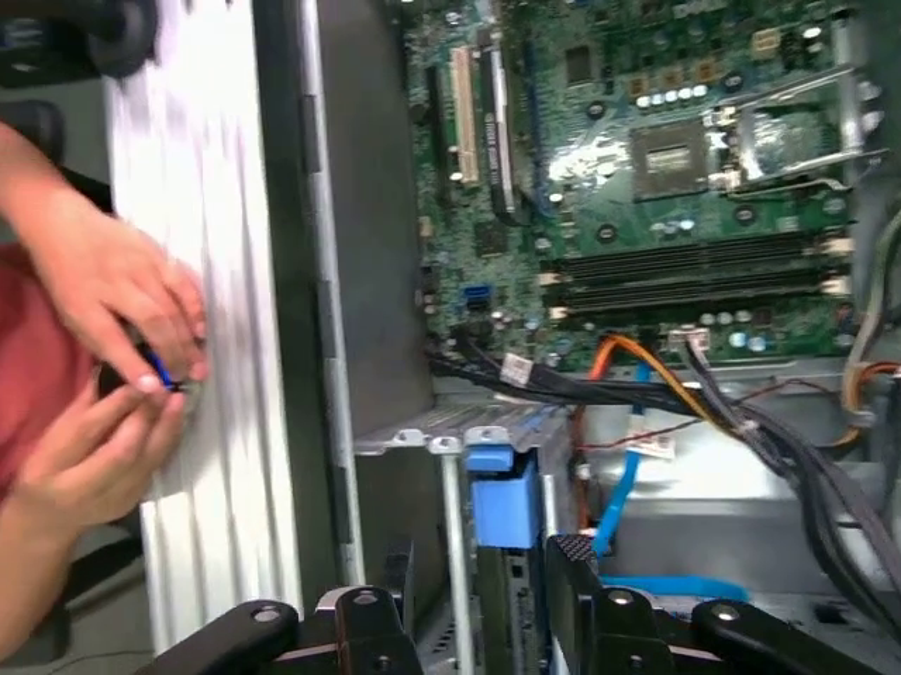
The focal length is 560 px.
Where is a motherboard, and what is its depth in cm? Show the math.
Pixel: (634, 162)
Opposite edges: (418, 186), (852, 186)
Span in the image = 852 - 418 = 434 px
Actual span ≈ 24.7 cm
Depth = focal length × actual span / span in the image = 560 × 24.7 / 434 = 31.9 cm
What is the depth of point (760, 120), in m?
0.302
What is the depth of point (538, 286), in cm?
34.8
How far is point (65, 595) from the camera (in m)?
0.747
